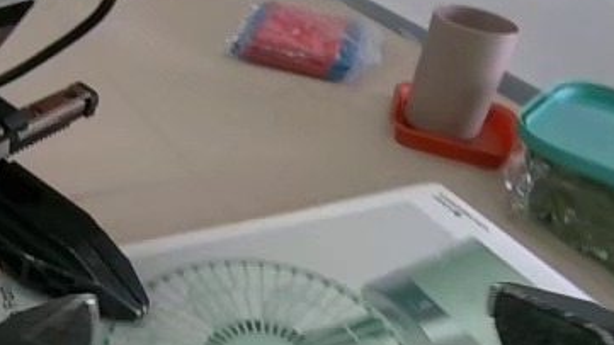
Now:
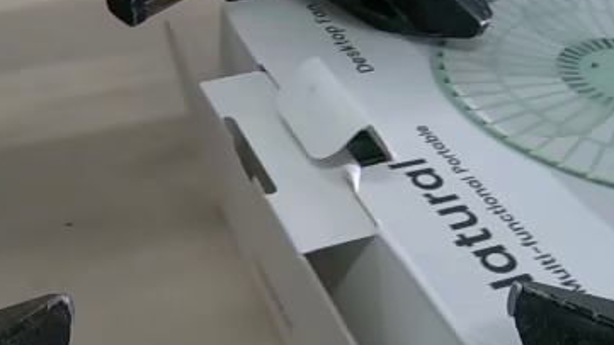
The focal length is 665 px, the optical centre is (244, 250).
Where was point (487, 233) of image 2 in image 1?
out of view
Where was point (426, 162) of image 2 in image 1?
out of view
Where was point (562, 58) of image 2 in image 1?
out of view
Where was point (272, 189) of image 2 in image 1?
out of view
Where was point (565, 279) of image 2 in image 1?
out of view
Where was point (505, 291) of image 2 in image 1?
out of view
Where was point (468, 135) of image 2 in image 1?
out of view
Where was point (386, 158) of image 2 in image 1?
out of view
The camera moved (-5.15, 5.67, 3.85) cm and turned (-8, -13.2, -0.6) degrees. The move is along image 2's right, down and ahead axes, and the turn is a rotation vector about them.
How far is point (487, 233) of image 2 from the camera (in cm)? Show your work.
In image 1: out of view, so can't triangulate
Depth ~ 14.0 cm
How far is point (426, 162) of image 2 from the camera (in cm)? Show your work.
In image 1: out of view, so can't triangulate
Depth ~ 15.7 cm
